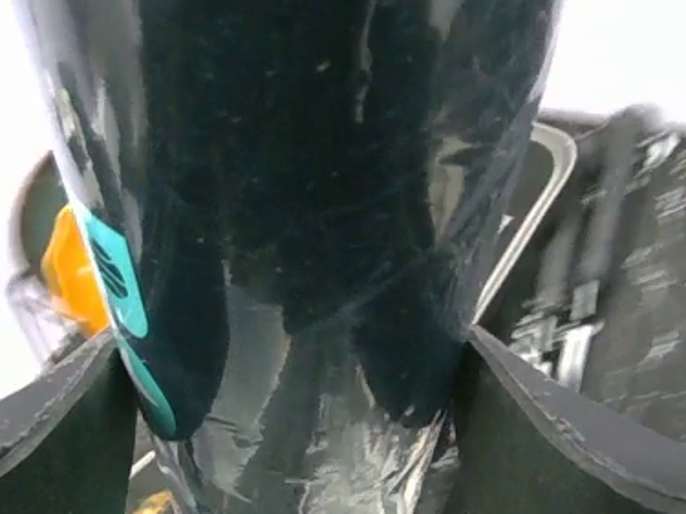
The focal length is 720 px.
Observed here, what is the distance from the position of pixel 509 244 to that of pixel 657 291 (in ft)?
0.378

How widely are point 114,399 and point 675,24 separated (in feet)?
1.757

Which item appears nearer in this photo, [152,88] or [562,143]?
[152,88]

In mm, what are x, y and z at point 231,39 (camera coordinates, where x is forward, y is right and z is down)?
(62, -10, -19)

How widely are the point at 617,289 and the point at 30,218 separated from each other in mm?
507

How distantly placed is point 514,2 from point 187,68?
0.031 metres

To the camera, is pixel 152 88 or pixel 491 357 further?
pixel 491 357

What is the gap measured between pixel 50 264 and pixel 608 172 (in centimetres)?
49.1

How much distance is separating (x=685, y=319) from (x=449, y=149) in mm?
520

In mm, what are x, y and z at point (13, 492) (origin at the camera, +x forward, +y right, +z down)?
(79, -37, 27)

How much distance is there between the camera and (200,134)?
0.070 meters

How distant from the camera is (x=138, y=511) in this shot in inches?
24.93

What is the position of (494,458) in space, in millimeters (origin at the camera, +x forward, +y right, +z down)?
(112, 23, 31)

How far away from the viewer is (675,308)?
54.2cm

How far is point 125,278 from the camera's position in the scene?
93 mm

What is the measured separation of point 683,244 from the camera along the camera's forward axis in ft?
1.866

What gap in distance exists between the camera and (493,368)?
115 millimetres

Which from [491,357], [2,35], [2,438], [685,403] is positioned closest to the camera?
[2,438]

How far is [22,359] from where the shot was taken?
0.832 m

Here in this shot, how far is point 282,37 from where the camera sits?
2.43 inches

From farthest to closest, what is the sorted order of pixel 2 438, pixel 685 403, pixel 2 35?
pixel 2 35 > pixel 685 403 > pixel 2 438

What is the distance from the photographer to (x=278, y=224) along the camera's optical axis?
0.078 meters

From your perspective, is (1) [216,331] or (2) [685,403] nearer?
(1) [216,331]
